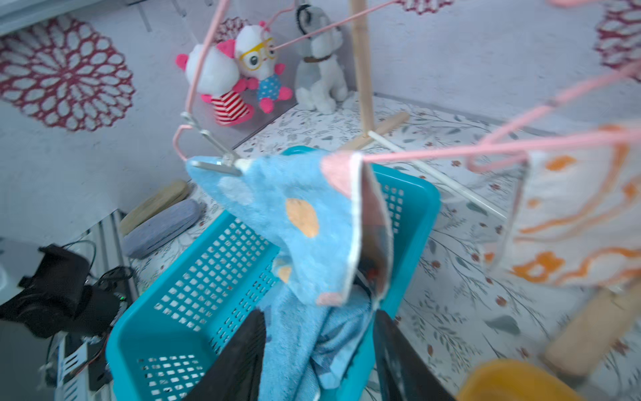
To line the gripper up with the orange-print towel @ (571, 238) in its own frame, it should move 22 cm right and 3 cm down.
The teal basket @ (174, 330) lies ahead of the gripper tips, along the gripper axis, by 13 cm.
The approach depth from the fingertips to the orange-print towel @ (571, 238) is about 10 cm.
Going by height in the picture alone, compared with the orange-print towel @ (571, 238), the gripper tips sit lower.
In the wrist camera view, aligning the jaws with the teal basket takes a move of 19 cm left and 20 cm down.
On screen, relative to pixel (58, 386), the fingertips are higher.
